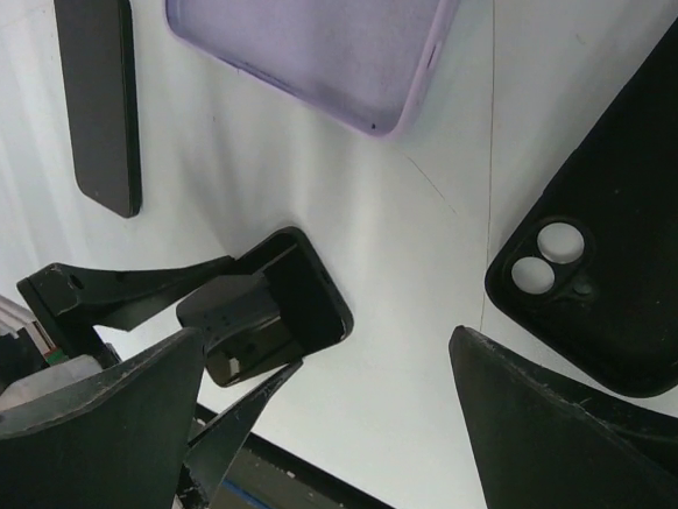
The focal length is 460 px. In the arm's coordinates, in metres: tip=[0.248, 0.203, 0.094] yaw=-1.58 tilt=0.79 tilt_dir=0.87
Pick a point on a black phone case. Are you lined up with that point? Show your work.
Black phone case: pixel (619, 311)
Spot straight below the gripper: (431, 250)
Error right in the picture ≈ 0.078 m
Error up in the picture ≈ -0.005 m
Picture right, in the arm's axes = (cos(yaw), sin(yaw)) = (cos(-1.58), sin(-1.58)) = (-0.009, -1.000)
Picture up, in the arm's axes = (-sin(yaw), cos(yaw)) = (1.000, -0.009)
Move = error right × picture right + error up × picture up = 0.078 × (-0.009, -1.000) + (-0.005) × (1.000, -0.009) = (-0.006, -0.078) m
New position = tip + move = (0.248, 0.203) + (-0.006, -0.078) = (0.242, 0.125) m
Distance to move = √((-0.006)² + (-0.078)²) = 0.078 m
Lined up (within 0.02 m)? 0.078 ≥ 0.02, so no
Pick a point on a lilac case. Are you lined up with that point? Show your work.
Lilac case: pixel (360, 58)
Spot straight below the gripper: (431, 250)
Error right in the picture ≈ -0.040 m
Error up in the picture ≈ 0.081 m
Picture right, in the arm's axes = (cos(yaw), sin(yaw)) = (cos(-1.58), sin(-1.58)) = (-0.009, -1.000)
Picture up, in the arm's axes = (-sin(yaw), cos(yaw)) = (1.000, -0.009)
Move = error right × picture right + error up × picture up = -0.040 × (-0.009, -1.000) + 0.081 × (1.000, -0.009) = (0.081, 0.039) m
New position = tip + move = (0.248, 0.203) + (0.081, 0.039) = (0.329, 0.242) m
Distance to move = √(0.081² + 0.039²) = 0.090 m
Lined up (within 0.02 m)? 0.090 ≥ 0.02, so no
